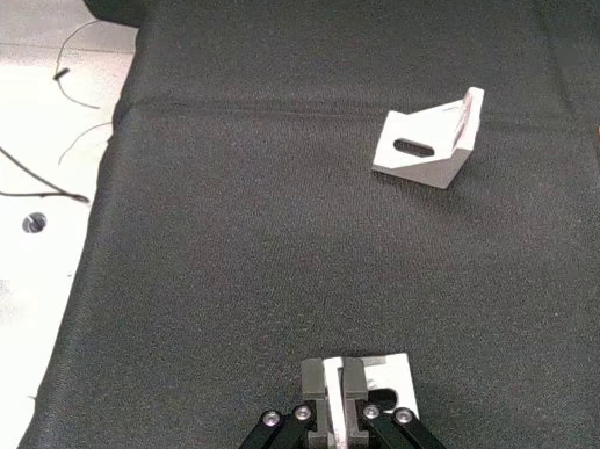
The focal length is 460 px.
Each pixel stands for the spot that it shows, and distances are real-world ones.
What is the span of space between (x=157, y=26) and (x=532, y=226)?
241mm

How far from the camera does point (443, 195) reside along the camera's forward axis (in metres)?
0.235

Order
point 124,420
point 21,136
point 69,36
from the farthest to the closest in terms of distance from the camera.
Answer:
point 69,36, point 21,136, point 124,420

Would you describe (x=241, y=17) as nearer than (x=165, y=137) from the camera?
No

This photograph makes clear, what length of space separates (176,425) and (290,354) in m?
0.055

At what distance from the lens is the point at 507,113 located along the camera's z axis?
10.09 inches

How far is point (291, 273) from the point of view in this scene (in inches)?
8.55

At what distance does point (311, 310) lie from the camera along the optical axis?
8.29 inches

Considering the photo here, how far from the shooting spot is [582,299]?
0.709 feet

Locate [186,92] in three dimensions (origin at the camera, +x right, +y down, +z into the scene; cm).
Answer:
(-6.4, -7.5, 25.5)

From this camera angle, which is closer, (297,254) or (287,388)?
(287,388)

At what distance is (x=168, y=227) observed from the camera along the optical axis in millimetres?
224

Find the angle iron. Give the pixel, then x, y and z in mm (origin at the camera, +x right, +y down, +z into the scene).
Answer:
[425, 145], at (66, -41, 239)

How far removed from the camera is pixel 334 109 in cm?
25.4

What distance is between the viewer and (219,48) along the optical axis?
26.8cm

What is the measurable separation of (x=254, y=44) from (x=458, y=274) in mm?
175

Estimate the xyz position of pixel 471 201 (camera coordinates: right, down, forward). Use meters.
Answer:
(0.088, -0.012, 0.234)

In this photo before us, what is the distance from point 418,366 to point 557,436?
6.3 centimetres

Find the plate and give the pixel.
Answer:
[389,377]
